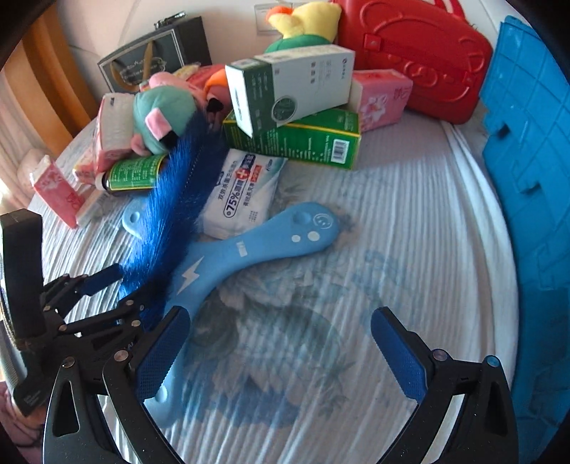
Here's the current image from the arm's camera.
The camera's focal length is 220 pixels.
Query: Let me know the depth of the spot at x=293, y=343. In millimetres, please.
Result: 164 mm
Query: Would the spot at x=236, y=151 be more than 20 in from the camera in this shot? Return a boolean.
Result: false
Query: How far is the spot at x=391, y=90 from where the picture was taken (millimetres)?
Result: 206 mm
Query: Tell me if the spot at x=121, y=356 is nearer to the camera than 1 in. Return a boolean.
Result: false
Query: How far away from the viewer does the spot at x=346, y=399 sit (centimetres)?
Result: 14.0 cm
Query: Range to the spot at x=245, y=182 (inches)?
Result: 8.3 in
